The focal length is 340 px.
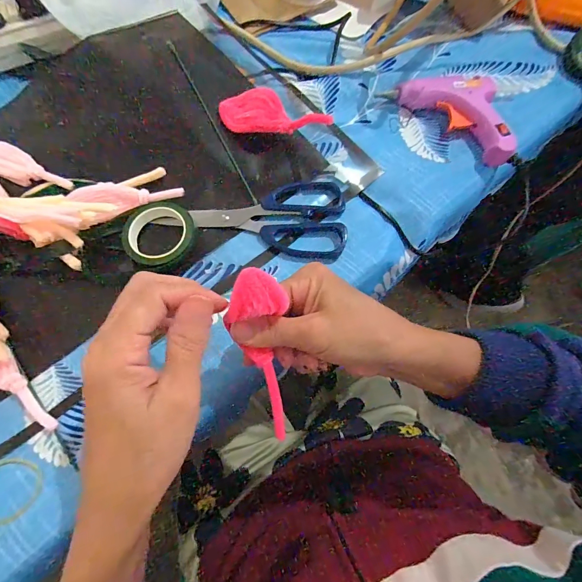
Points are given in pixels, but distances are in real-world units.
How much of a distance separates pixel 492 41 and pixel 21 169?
1.723ft

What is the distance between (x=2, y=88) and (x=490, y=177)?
50.4cm

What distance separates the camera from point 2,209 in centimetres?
25.6

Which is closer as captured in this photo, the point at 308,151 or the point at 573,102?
the point at 308,151

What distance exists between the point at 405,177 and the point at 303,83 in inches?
5.72

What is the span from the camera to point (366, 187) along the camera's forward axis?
1.053ft

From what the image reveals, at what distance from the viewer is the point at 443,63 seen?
1.272 feet

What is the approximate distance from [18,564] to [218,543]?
0.212 meters

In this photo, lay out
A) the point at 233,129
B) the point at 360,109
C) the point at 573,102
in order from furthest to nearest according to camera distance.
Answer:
the point at 573,102, the point at 360,109, the point at 233,129

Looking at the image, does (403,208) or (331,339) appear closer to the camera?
(331,339)

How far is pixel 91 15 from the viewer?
0.325m

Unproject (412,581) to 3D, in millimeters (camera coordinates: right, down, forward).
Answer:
(73, 174, 201)

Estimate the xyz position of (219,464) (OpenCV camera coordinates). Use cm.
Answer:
(-9.4, 22.9, 44.6)

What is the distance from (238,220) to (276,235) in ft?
0.122

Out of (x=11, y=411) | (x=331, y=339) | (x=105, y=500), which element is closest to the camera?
(x=105, y=500)

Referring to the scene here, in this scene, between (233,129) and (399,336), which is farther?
(233,129)

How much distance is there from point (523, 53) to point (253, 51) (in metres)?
0.315

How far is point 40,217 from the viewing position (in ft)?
0.830

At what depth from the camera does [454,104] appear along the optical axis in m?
0.345

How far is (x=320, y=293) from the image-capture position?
0.210 meters

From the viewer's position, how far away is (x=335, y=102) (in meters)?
0.352

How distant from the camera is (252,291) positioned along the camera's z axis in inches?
6.98

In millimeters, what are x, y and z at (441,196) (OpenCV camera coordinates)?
(143, -89, 321)
